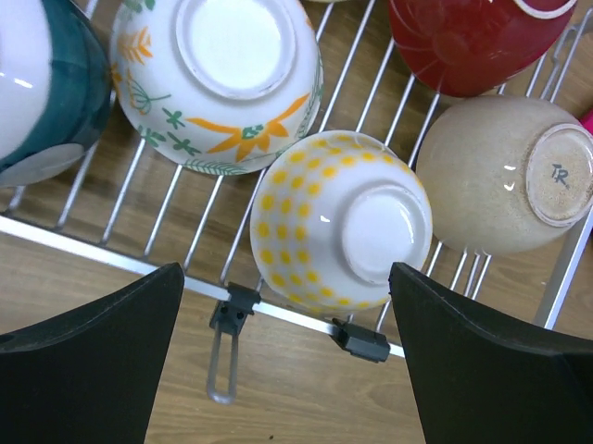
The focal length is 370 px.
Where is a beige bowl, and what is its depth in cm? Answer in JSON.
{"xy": [505, 164], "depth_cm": 20.6}
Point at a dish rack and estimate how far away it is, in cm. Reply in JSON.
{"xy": [365, 342], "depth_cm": 21.2}
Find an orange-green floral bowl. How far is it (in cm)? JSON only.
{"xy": [219, 78], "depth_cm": 16.1}
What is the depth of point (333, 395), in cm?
30.7
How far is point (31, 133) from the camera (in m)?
0.147
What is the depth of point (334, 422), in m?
0.310
